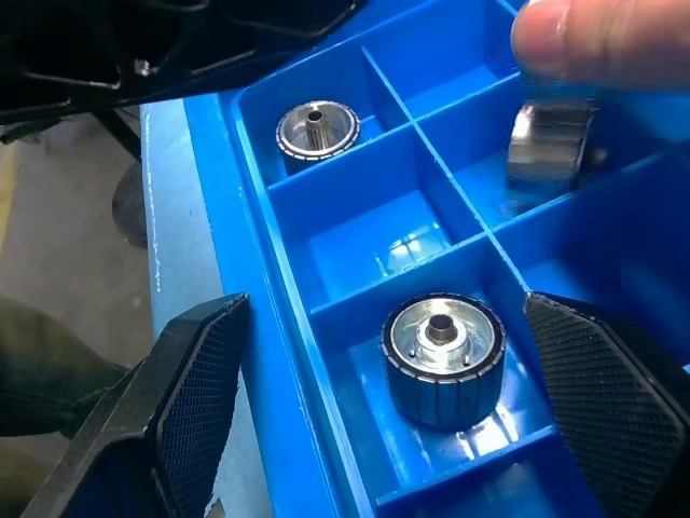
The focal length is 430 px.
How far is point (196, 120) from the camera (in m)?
0.151
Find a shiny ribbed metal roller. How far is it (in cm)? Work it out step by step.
Pixel: (442, 340)
Edges: (434, 426), (449, 293)
Size in the image = √((449 − 434)² + (426 − 293)²) = 134 px
True size ≈ 3.7 cm
Depth = focal length × true size / size in the image = 430 × 3.7 / 134 = 11.9 cm
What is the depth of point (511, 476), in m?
0.108
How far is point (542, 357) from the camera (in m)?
0.090
